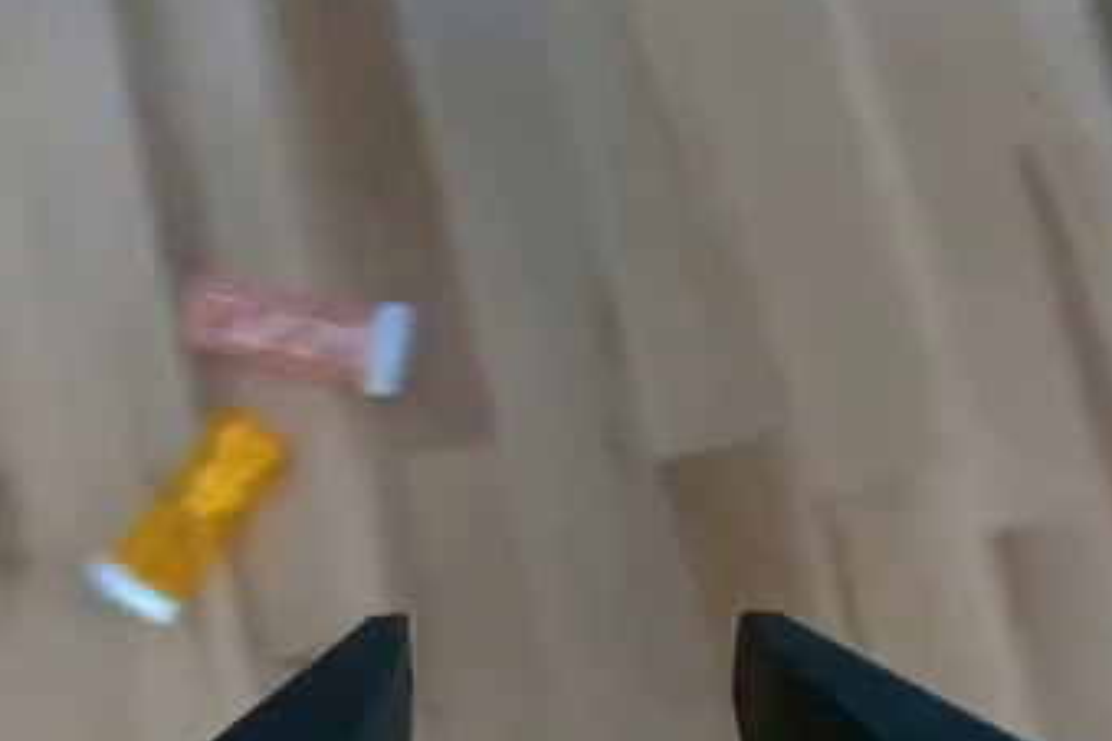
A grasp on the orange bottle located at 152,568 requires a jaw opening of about 2.3cm.
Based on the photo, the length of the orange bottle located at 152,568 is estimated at 6.3cm.
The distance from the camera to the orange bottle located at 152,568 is 29.3cm.
